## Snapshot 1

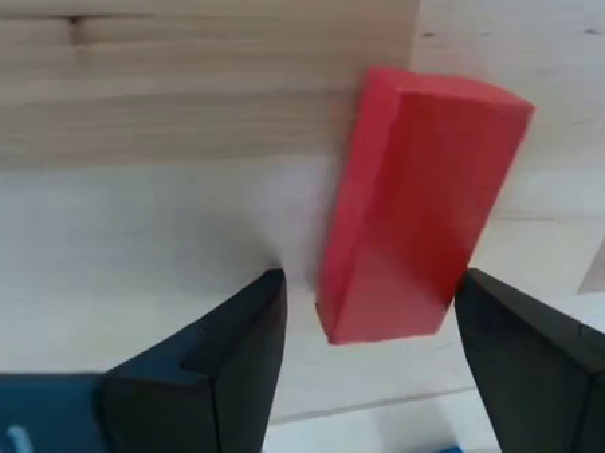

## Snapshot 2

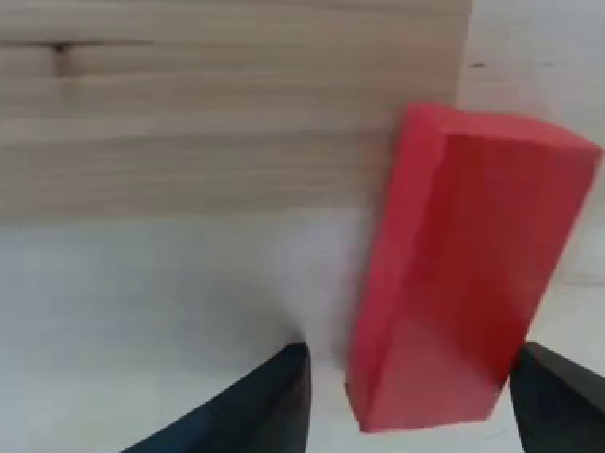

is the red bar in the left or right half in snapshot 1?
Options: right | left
right

